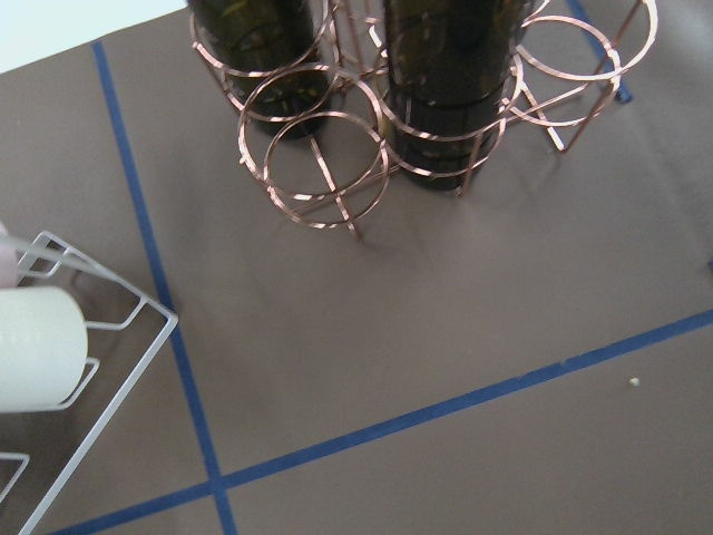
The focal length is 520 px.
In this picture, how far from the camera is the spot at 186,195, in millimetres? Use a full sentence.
The depth of the spot at 186,195 is 420 mm.
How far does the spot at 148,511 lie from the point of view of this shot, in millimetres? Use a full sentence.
The range from the camera to the spot at 148,511 is 374 mm.
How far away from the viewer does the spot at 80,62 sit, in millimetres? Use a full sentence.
The camera's distance to the spot at 80,62 comes out to 453 mm.
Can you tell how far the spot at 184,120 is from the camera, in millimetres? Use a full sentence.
Looking through the camera, the spot at 184,120 is about 434 mm away.
